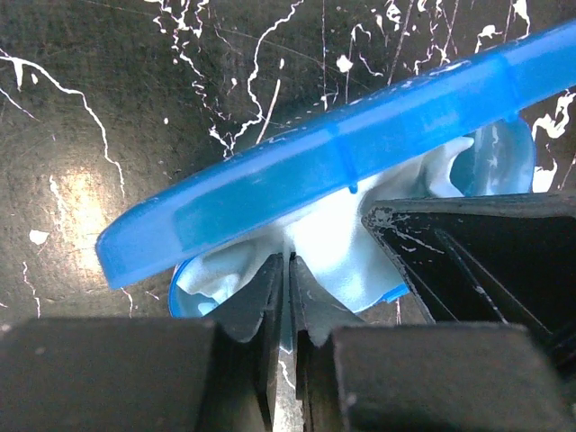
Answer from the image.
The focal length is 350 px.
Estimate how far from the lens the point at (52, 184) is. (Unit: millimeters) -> It's 127 mm away.
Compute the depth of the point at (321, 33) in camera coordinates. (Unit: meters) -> 0.140 m from the camera.
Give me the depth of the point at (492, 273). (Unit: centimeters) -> 10.6 cm.
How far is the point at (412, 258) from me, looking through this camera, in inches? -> The depth is 5.3 in.
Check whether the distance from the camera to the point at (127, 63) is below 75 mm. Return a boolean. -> false
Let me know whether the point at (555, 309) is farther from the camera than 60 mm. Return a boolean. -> true
